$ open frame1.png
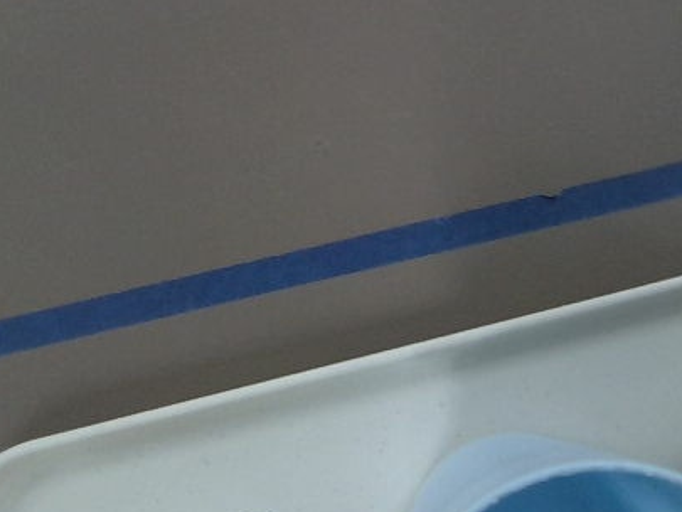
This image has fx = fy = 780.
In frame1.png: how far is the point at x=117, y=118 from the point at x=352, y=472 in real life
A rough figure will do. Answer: approximately 12cm
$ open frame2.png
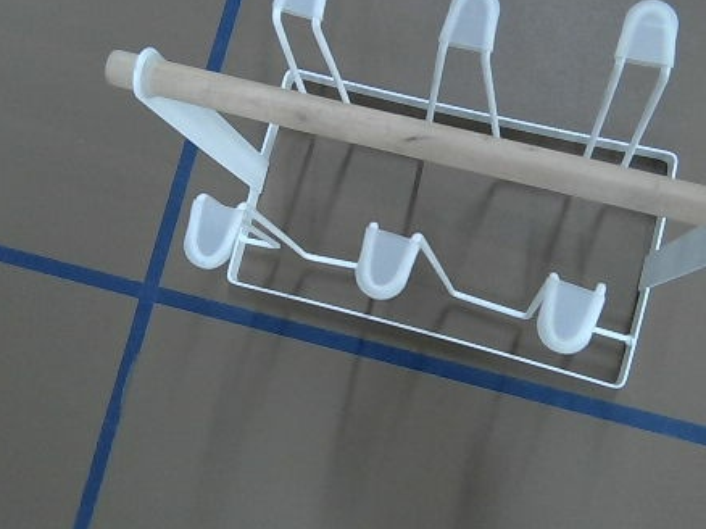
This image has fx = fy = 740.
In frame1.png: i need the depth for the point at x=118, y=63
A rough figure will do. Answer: approximately 23cm
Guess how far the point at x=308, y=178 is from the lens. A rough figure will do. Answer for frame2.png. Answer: approximately 44cm
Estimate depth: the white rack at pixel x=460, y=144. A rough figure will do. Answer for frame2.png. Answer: approximately 25cm
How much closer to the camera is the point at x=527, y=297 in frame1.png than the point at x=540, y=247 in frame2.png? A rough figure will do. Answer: 19cm
